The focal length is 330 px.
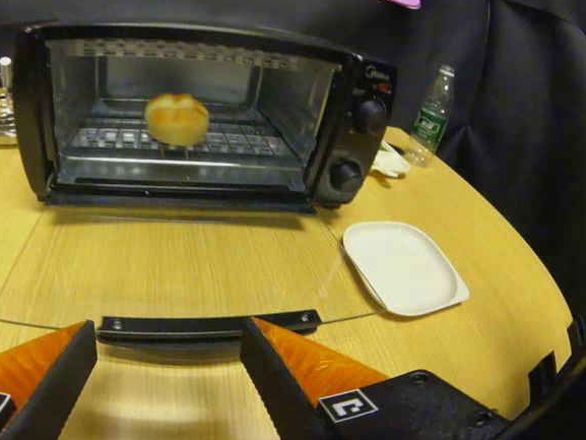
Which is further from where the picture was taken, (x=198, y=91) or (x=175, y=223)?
(x=198, y=91)

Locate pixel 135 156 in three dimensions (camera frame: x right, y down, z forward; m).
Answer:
(-0.145, -0.067, 0.271)

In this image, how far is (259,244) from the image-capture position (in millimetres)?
294

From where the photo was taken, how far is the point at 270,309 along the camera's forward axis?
0.239 m

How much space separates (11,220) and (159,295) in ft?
0.542

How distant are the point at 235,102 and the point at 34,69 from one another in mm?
312

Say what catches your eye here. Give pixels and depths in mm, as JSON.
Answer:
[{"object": "green label", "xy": [429, 122], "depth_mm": 524}, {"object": "black bar handle", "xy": [182, 328], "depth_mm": 176}]

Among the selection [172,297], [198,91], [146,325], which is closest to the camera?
[146,325]

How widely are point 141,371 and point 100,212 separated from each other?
0.174 metres

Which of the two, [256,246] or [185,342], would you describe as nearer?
[185,342]

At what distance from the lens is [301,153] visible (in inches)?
12.97

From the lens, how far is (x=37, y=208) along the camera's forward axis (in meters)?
0.234

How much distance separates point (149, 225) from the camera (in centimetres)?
26.9

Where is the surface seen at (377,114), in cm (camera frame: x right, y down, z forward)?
(8.1, -10.1, 27.2)

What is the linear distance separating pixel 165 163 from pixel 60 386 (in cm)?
23.9

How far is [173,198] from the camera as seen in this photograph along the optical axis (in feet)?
0.896

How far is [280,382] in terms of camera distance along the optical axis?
10.3cm

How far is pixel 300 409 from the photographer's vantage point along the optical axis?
0.086 metres
